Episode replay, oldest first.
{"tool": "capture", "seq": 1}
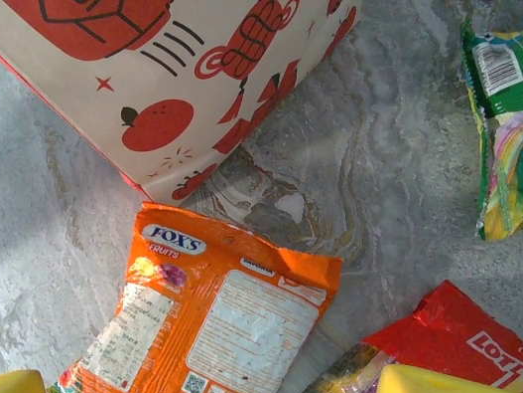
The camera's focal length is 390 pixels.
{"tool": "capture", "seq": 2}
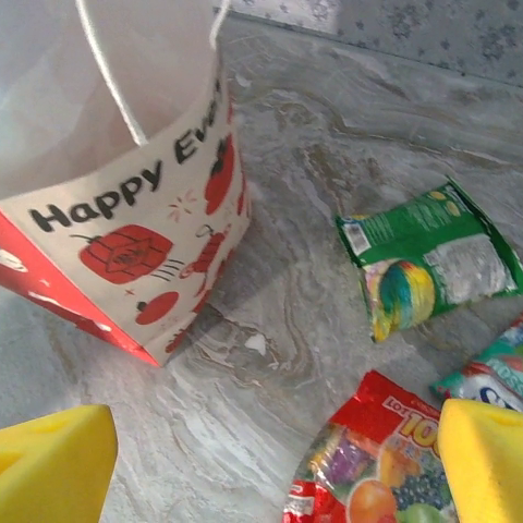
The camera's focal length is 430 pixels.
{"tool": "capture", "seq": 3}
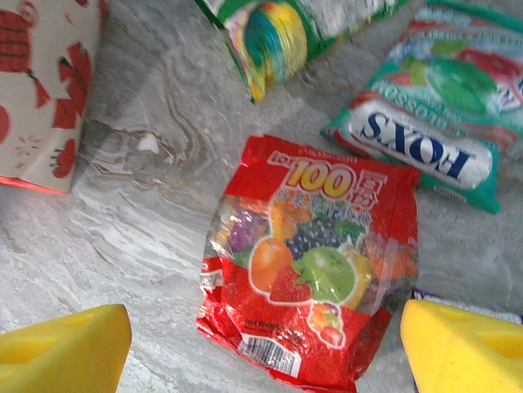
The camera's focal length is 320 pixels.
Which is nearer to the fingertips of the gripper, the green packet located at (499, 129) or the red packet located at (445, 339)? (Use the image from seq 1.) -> The jaws are nearer to one of the green packet located at (499, 129) and the red packet located at (445, 339), namely the red packet.
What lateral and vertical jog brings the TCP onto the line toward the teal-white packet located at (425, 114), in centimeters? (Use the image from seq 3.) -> Getting the TCP in line with the teal-white packet located at (425, 114) takes 11.6 cm to the right and 2.9 cm up.
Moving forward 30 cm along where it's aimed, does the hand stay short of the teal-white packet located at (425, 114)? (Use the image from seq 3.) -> no
